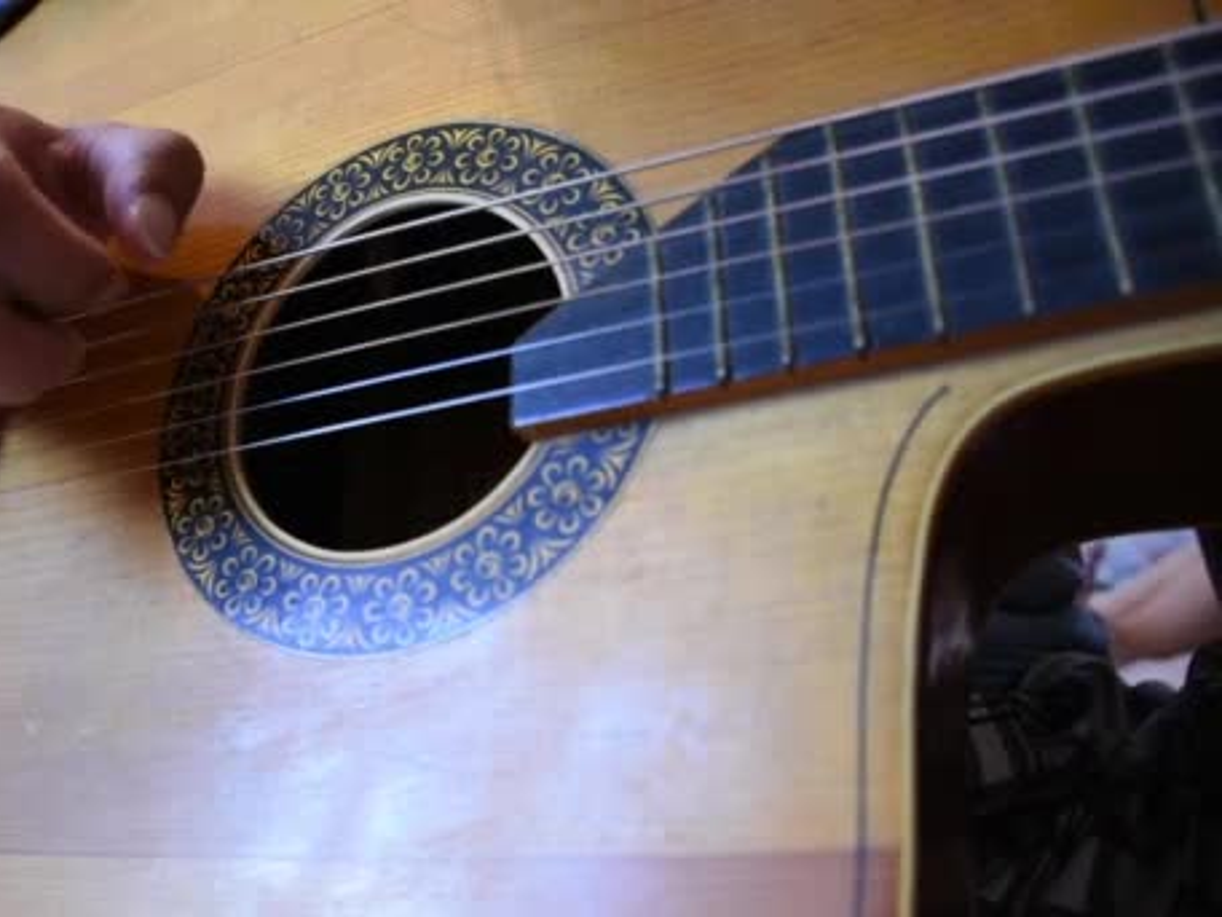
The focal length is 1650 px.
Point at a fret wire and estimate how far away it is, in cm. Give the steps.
Pixel: (845, 245)
Edges: (829, 124), (861, 352)
Size in the image = √((861 - 829)² + (352 - 124)²) = 230 px
Physical size ≈ 4.6 cm
Depth = focal length · physical size / size in the image = 1650 · 4.6 / 230 = 33.0 cm
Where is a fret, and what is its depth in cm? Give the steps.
Pixel: (966, 215)
Edges: (941, 97), (987, 325)
Size in the image = √((987 - 941)² + (325 - 97)²) = 233 px
Physical size ≈ 4.5 cm
Depth = focal length · physical size / size in the image = 1650 · 4.5 / 233 = 31.9 cm
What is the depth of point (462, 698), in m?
0.350
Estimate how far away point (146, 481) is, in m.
0.425
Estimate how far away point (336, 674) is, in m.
0.368
